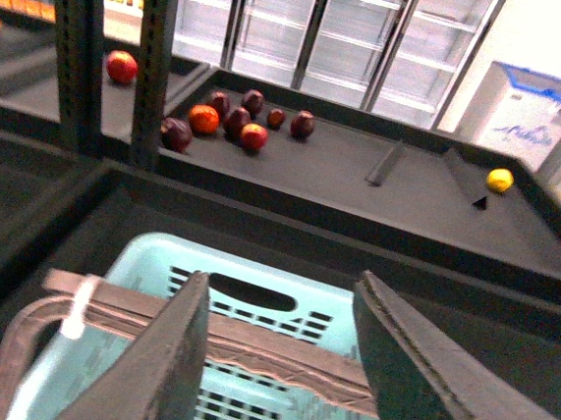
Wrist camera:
Scanning the image like a line of Arabic text, which would you come to first, the apple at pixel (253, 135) or the yellowish fruit at pixel (500, 178)? -> The yellowish fruit
From the camera's angle, does the apple head right if it's pushed away from the yellowish fruit at pixel (500, 178)? -> No
